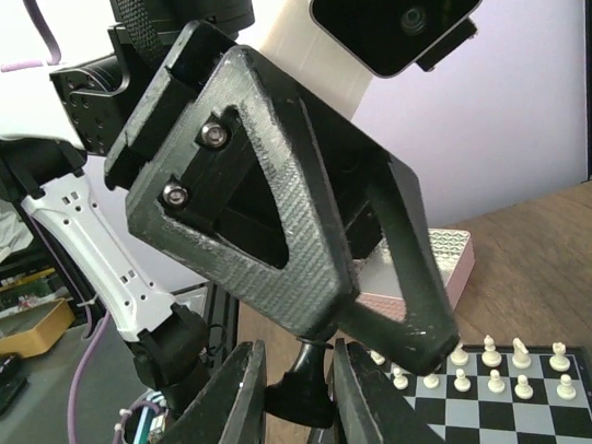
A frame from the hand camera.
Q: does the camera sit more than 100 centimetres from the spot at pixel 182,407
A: No.
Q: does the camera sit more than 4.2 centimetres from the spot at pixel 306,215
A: Yes.
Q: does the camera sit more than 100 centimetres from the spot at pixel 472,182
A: No.
